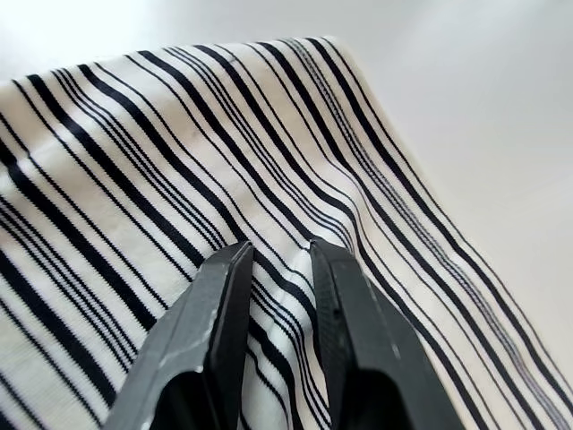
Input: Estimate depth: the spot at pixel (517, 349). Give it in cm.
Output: about 11.3 cm
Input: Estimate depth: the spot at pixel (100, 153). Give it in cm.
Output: about 8.9 cm
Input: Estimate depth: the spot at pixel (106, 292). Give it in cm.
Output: about 8.2 cm
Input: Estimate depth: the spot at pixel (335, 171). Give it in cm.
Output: about 12.2 cm
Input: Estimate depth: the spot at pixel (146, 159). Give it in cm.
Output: about 9.5 cm
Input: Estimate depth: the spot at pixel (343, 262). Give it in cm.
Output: about 8.0 cm
